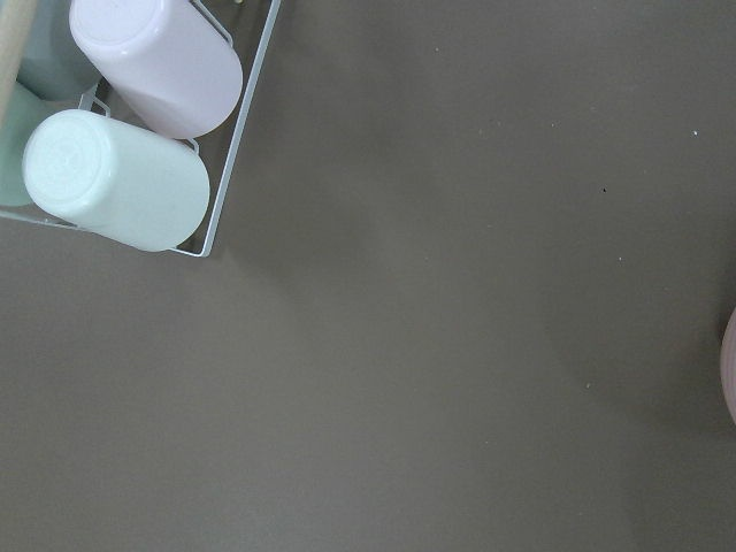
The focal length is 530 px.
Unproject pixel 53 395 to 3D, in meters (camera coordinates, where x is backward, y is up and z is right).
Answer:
(-0.444, -0.096, -0.262)

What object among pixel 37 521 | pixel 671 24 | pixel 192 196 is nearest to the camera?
pixel 192 196

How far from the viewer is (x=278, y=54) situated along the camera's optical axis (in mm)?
430

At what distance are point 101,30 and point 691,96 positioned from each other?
408 millimetres

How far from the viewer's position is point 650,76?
41.0cm

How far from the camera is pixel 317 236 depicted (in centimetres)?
42.8

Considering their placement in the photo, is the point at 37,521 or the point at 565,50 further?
the point at 37,521

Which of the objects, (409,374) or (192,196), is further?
(409,374)

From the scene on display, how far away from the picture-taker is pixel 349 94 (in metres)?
0.426

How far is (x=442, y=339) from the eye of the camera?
1.385 ft

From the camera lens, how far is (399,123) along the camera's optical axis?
1.389 ft

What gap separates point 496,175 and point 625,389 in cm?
19.3

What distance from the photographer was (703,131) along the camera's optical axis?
1.337ft

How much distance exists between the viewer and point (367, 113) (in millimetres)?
425

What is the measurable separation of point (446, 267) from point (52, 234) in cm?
32.6

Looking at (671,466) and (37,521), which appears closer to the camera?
(671,466)

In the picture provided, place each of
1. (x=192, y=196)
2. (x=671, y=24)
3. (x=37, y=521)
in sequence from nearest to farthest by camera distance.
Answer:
(x=192, y=196) → (x=671, y=24) → (x=37, y=521)

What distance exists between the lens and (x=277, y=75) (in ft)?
1.410

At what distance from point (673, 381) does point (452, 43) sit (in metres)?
0.313

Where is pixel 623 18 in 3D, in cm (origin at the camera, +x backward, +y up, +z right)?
(-41.1, 20.1, 19.7)

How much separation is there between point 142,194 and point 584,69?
0.336 m

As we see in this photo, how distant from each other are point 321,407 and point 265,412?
46 millimetres

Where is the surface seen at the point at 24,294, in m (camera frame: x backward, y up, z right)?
(-0.445, -0.013, -0.287)
